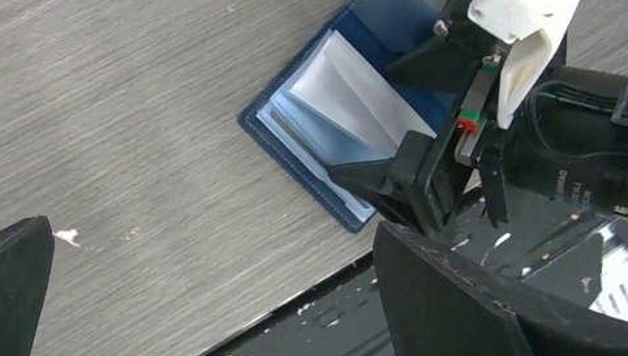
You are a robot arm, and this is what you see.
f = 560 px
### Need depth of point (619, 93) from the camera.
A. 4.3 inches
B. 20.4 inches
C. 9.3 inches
C

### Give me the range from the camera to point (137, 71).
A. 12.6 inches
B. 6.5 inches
A

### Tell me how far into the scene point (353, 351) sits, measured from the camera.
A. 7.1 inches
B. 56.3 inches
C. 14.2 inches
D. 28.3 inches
C

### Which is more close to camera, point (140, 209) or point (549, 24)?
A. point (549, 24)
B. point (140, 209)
A

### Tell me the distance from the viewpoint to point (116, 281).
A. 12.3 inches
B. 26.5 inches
A

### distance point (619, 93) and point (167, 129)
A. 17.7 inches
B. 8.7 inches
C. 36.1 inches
B

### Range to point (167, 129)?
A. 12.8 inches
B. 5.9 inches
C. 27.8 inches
A

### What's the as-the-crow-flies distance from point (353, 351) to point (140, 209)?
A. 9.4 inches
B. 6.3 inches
B

